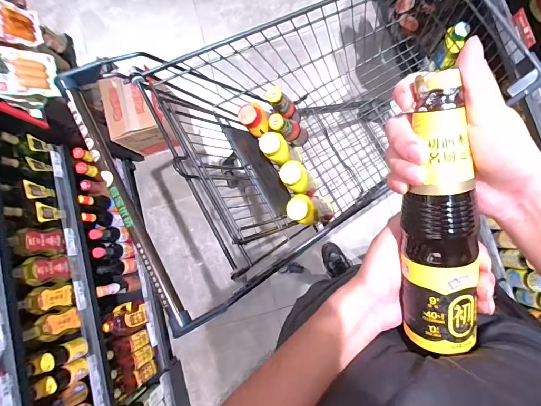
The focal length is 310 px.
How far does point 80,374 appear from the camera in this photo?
0.946 meters

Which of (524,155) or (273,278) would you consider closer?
(524,155)

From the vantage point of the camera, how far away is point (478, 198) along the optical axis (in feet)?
0.798

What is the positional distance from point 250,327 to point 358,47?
1401mm

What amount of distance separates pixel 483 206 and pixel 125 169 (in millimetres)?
1343

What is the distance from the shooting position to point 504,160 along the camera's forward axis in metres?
0.214

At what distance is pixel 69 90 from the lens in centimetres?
54.0

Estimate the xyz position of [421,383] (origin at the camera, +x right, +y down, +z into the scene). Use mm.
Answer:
(117, 139, 235)

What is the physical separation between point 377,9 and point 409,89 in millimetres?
1380

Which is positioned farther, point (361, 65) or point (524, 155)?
point (361, 65)

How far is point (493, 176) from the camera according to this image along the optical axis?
22.5 centimetres

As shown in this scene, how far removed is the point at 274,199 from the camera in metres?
0.782

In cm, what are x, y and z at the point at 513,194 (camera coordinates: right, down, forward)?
(18.6, -0.7, 22.8)

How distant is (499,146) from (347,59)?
1.437 m

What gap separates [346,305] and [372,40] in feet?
4.710

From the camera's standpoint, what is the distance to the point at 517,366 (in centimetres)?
22.4

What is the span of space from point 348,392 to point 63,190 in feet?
3.637

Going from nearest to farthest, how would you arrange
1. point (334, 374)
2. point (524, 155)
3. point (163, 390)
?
point (524, 155), point (334, 374), point (163, 390)

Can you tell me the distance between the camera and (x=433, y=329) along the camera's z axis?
0.258m

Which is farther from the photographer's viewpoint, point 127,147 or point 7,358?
point 127,147

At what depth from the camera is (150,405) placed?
113.0 centimetres

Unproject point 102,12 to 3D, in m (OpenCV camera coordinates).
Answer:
(-0.789, -0.903, 1.515)

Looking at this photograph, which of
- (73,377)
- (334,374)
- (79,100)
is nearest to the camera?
(334,374)
